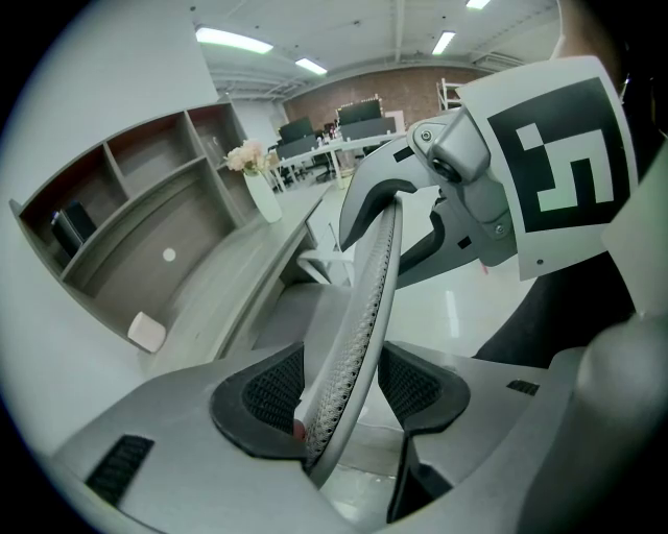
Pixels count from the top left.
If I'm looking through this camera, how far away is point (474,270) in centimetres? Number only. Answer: 93.8
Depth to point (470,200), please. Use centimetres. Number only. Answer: 6.6
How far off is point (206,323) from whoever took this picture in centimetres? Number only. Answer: 29.8
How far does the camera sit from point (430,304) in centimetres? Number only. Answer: 90.3
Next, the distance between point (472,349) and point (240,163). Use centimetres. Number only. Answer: 129.8
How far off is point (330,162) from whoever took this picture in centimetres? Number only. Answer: 277.2
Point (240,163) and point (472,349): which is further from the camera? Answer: point (472,349)
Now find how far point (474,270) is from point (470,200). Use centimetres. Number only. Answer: 128.0
